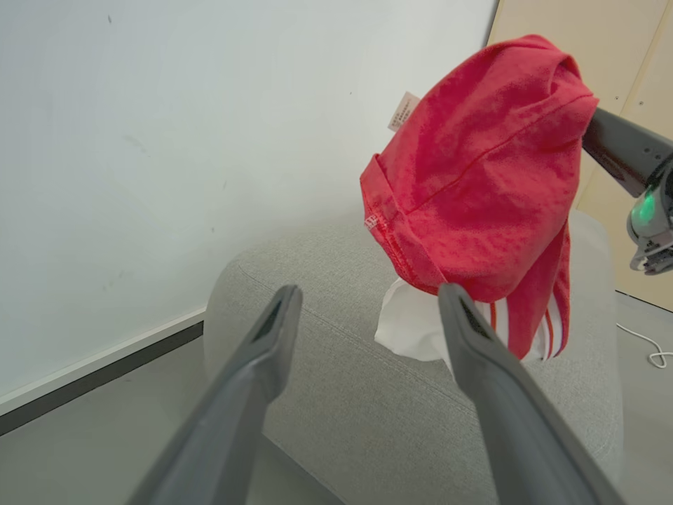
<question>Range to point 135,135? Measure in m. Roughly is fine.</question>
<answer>approx. 0.56 metres</answer>
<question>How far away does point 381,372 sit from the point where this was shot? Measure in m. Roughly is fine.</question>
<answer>approx. 0.37 metres</answer>
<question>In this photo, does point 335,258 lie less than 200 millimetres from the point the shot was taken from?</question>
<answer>no</answer>
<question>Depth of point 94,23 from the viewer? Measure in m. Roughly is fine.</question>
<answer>approx. 0.47 metres</answer>
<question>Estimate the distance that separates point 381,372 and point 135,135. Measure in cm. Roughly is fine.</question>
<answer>approx. 52 centimetres</answer>
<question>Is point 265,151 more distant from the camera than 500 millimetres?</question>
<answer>yes</answer>
